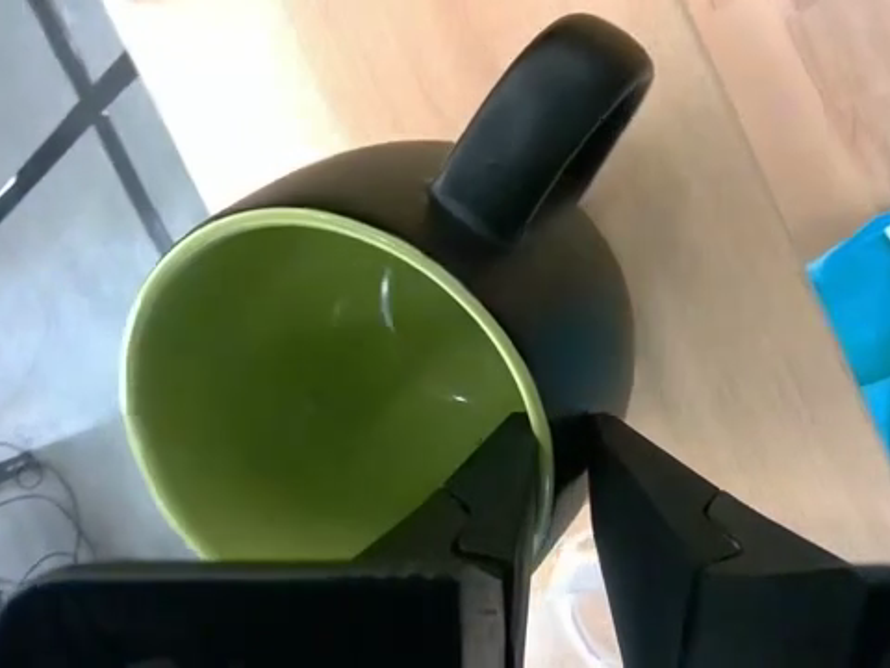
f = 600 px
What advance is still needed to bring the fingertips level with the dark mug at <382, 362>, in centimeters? Looks like 4.1 cm.
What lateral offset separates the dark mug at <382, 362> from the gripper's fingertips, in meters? Just about 0.043 m left.
